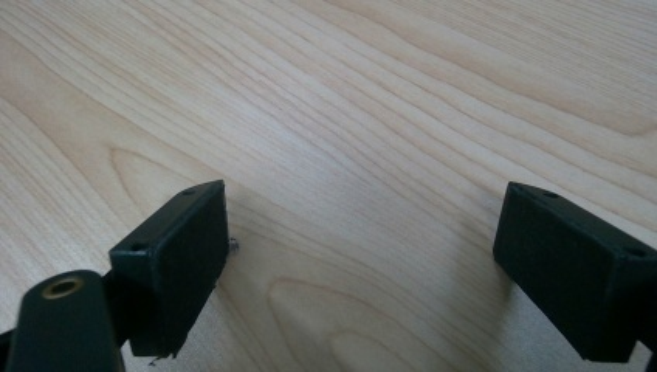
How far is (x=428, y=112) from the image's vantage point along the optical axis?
0.413 feet

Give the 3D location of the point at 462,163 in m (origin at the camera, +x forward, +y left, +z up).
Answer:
(0.116, -0.046, 0.008)

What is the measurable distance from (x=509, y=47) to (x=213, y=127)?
126mm

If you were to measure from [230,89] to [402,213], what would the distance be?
0.081 metres

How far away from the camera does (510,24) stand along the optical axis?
14.8 cm

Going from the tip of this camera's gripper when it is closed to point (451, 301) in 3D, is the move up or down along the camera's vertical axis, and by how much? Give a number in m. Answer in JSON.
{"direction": "down", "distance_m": 0.026}

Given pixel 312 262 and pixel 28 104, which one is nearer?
pixel 312 262

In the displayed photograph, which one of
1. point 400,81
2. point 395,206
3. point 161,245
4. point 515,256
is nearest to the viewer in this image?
point 161,245

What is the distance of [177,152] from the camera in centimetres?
11.9

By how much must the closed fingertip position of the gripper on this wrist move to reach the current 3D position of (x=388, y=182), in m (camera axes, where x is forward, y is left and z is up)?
(0.000, -0.011, 0.008)

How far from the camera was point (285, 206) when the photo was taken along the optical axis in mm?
109

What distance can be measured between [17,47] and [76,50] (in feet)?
0.083

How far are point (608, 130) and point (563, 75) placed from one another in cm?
2.8

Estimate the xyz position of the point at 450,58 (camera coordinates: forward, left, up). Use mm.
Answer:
(139, -50, 53)

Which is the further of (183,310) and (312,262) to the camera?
(312,262)

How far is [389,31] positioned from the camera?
146 mm

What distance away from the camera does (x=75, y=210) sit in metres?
0.109

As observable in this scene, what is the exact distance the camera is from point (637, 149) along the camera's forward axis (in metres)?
0.118

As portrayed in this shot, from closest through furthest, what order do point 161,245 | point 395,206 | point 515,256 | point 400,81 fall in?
point 161,245 < point 515,256 < point 395,206 < point 400,81

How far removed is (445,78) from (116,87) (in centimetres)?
13.0

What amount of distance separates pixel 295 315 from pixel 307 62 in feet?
0.318

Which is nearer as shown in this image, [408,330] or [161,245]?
[161,245]

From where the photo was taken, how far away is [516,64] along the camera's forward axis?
0.449 feet

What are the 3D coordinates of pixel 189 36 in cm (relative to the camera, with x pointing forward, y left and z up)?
(14.5, 6.0, 6.5)

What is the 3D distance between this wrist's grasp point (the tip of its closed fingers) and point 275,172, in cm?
2.9

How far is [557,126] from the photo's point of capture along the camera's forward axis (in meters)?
0.123

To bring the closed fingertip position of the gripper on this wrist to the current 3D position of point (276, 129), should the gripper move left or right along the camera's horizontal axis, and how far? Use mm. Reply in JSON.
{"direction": "left", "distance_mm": 27}
